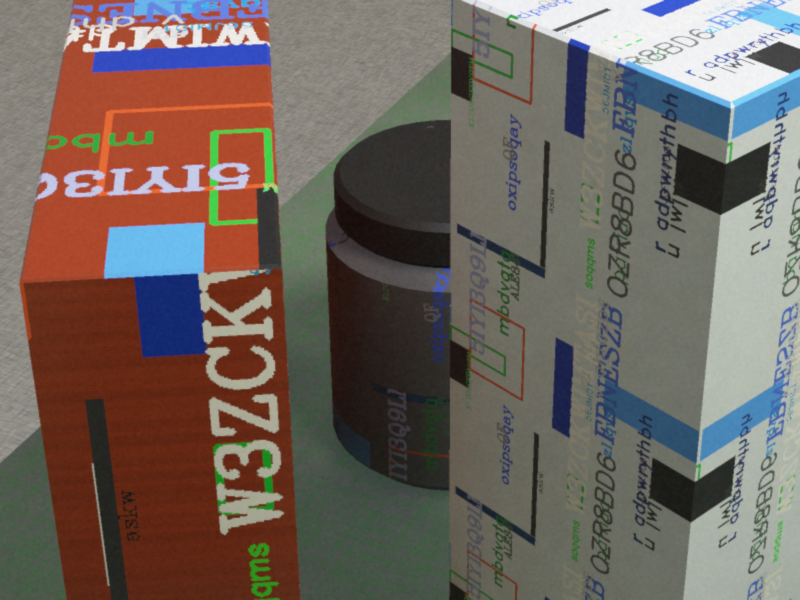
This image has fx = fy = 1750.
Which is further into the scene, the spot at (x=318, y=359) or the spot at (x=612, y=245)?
spot at (x=318, y=359)
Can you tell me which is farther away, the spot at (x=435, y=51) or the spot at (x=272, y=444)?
spot at (x=435, y=51)
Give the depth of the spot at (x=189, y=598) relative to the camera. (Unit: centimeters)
40.1
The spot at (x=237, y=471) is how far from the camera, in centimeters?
38.3
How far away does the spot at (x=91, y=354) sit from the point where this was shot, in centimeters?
36.4
